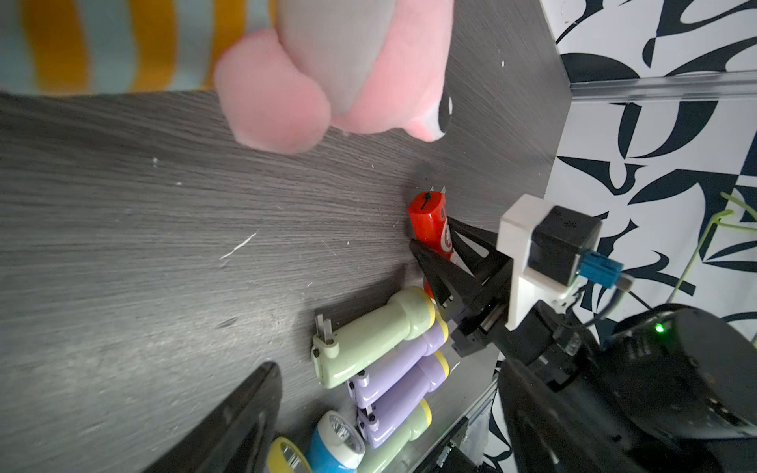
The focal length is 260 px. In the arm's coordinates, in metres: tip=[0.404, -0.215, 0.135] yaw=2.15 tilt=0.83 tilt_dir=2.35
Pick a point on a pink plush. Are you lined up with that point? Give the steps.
Pink plush: pixel (298, 79)
Spot straight below the gripper: (255, 270)
Error right in the image ≈ -0.004 m
Error up in the image ≈ 0.093 m
Image right, in the arm's axes = (cos(yaw), sin(yaw)) = (cos(2.15), sin(2.15)) = (-0.547, 0.837)
Image up, in the arm's axes = (-sin(yaw), cos(yaw)) = (-0.837, -0.547)
Move = error right * image right + error up * image up = -0.004 * (-0.547, 0.837) + 0.093 * (-0.837, -0.547) = (-0.076, -0.054) m
Goal = tip + move = (0.404, -0.215) + (-0.076, -0.054) = (0.328, -0.269) m
Length of the move = sqrt((-0.076)^2 + (-0.054)^2) = 0.093 m
Lined up (within 0.02 m)? 0.093 >= 0.02, so no
